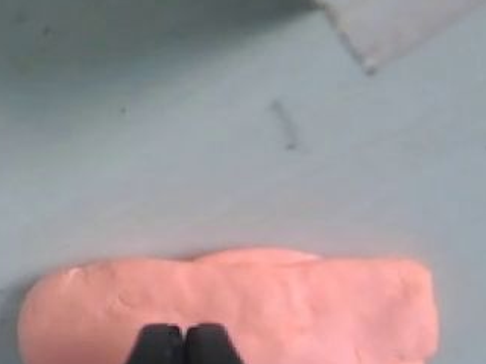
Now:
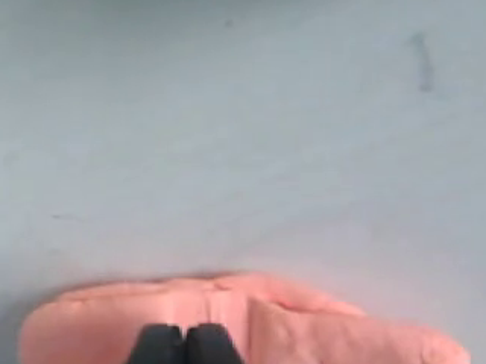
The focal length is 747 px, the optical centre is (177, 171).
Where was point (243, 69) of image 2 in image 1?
[139, 147]
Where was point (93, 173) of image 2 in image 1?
[25, 249]
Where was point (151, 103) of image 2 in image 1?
[66, 184]
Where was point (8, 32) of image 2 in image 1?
out of view
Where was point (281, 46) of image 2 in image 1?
[167, 125]
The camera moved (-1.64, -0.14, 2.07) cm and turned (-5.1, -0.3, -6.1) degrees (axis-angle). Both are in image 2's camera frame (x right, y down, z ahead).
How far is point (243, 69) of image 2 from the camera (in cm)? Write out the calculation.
Same point in image 1: (139, 147)
Lens distortion: small
With the camera's turn undone = (139, 147) rotated by (5.1, 0.3, 6.1) degrees = (149, 76)
Parallax in x = 149 - 243 = -94 px
Pixels from centre = 149 - 177 = -28 px
Depth = (focal length × move right - pixels from centre × move ahead) / parallax = (747 × (-1.64) - (-28) × 2.07) / (-94) = (-1225.08 - (-57.96)) / (-94) = -1167.12 / (-94) = 12.4 cm
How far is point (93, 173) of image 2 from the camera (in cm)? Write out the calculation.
Same point in image 1: (25, 249)
Lens distortion: small
With the camera's turn undone = (25, 249) rotated by (5.1, 0.3, 6.1) degrees = (26, 166)
Parallax in x = 26 - 93 = -67 px
Pixels from centre = 26 - 177 = -151 px
Depth = (focal length × move right - pixels from centre × move ahead) / parallax = (747 × (-1.64) - (-151) × 2.07) / (-67) = (-1225.08 - (-312.57)) / (-67) = -912.51 / (-67) = 13.6 cm
